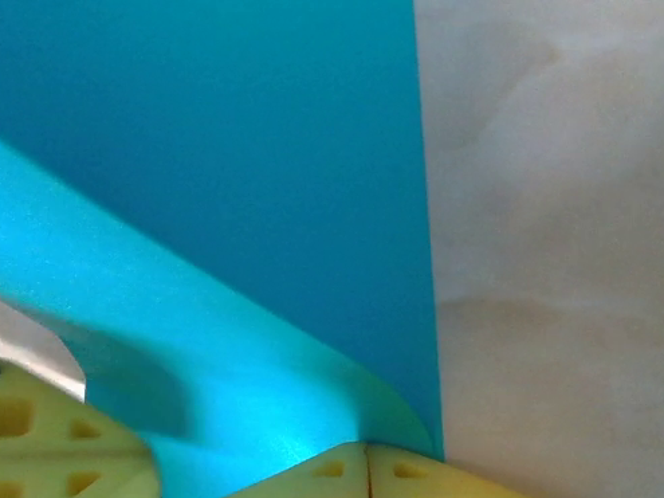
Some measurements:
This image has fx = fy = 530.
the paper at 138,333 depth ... 0.12 m
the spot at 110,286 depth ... 0.12 m
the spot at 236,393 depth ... 0.10 m
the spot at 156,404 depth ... 0.12 m
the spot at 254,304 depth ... 0.09 m
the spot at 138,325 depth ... 0.12 m
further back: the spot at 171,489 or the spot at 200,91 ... the spot at 171,489
